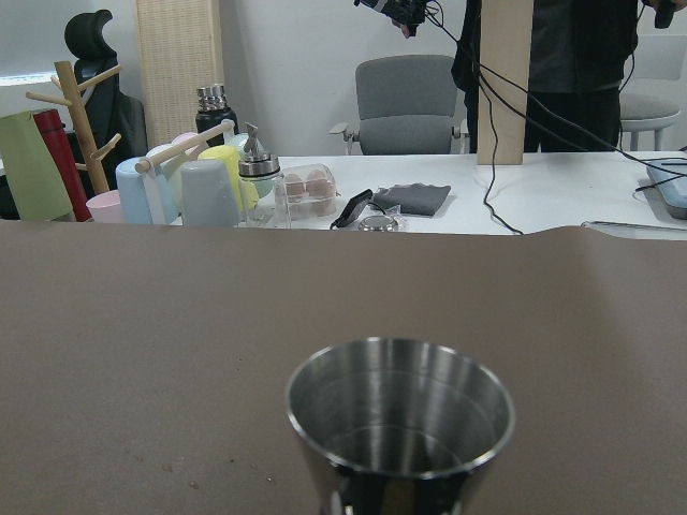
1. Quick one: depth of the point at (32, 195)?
Somewhere near 27.9 inches.
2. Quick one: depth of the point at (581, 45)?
Somewhere near 46.1 inches.
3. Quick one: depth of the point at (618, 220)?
Somewhere near 30.2 inches.
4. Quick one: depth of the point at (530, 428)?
Somewhere near 11.0 inches.
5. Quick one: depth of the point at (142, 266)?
Somewhere near 20.2 inches.
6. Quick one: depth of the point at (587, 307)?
Somewhere near 15.0 inches.
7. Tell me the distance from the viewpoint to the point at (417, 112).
Roughly 86.3 inches.
